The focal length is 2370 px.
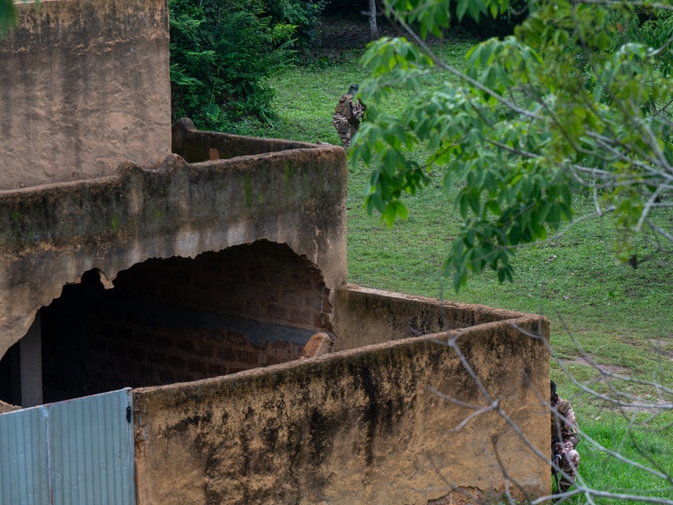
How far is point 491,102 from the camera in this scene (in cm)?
1243

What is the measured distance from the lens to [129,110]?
58.6ft

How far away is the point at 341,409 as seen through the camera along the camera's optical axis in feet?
50.3

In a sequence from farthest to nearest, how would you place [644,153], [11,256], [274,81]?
[274,81] → [11,256] → [644,153]

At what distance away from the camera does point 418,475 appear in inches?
643

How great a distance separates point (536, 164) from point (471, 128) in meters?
0.49

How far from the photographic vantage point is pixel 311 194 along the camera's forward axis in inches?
772

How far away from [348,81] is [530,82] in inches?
1681

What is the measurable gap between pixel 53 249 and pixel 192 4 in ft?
73.5

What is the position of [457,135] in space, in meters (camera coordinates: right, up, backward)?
(0.59, 0.57, -11.54)

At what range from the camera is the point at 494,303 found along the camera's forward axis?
2861 cm

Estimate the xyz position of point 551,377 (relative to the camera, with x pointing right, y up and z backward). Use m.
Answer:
(2.22, -1.29, -24.41)

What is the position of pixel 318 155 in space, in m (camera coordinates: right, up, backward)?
(-0.15, 0.81, -19.66)

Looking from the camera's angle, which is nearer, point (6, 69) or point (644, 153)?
point (644, 153)

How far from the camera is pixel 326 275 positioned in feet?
65.8

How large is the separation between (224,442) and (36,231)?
7.99ft

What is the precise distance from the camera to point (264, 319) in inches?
837

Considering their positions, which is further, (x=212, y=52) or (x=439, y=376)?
(x=212, y=52)

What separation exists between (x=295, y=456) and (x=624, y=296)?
15.6 meters

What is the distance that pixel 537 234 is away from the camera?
11464 mm

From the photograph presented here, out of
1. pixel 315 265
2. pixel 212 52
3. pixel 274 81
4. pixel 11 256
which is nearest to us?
pixel 11 256

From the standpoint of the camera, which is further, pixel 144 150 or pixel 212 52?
pixel 212 52

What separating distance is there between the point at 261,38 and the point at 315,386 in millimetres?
24334
